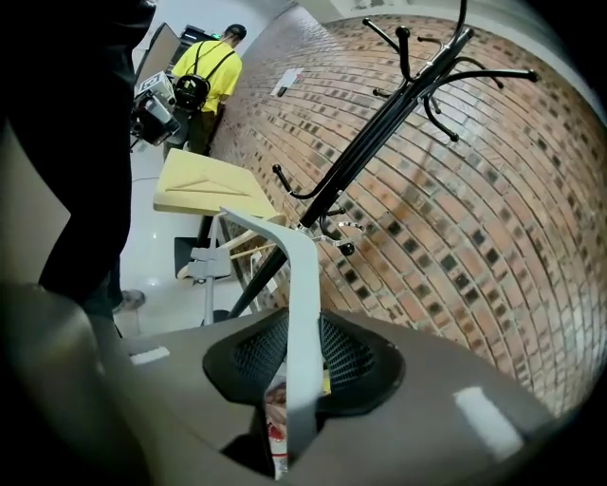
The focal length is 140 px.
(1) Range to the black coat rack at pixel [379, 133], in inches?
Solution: approximately 8.2 in
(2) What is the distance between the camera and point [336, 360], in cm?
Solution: approximately 8.4 cm
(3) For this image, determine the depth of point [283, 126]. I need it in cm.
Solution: approximately 83.0 cm
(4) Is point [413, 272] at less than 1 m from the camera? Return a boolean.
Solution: true
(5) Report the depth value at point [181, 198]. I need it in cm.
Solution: approximately 44.7 cm
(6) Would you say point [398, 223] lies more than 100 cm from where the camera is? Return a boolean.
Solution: false
